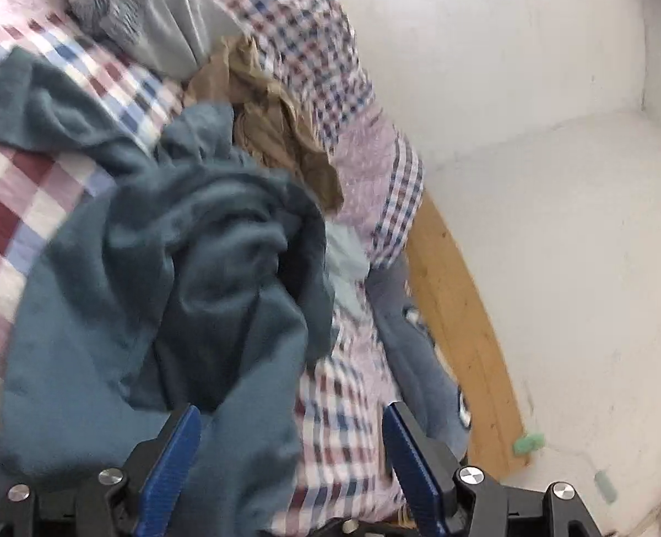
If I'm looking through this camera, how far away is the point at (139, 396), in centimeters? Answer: It's about 15.2 centimeters away.
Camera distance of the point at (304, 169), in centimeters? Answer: It's roughly 57.2 centimeters from the lens.
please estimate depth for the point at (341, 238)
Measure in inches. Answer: The depth is 34.2 inches.
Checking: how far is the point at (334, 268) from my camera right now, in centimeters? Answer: Roughly 75.9 centimeters.
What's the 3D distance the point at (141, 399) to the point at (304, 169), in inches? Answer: It comes to 19.2 inches.
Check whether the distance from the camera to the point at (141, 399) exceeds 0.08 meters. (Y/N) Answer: Y.
